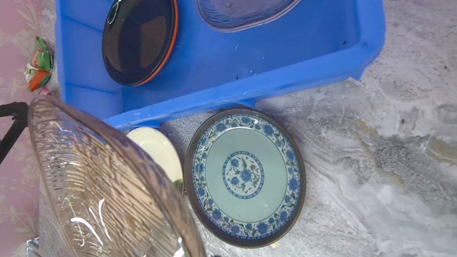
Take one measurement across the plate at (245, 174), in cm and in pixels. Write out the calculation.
Real size ≈ 15.0 cm
Edge pixels: (185, 178), (305, 178)
Size in the image = 305 − 185 = 120 px
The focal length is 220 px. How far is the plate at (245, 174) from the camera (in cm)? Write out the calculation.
Depth = focal length × real size / size in the image = 220 × 15.0 / 120 = 27.5 cm
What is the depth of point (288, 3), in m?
0.21
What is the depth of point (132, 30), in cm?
34.1
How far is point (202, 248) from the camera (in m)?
0.08
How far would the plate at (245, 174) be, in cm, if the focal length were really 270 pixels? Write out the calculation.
Depth = focal length × real size / size in the image = 270 × 15.0 / 120 = 33.8 cm
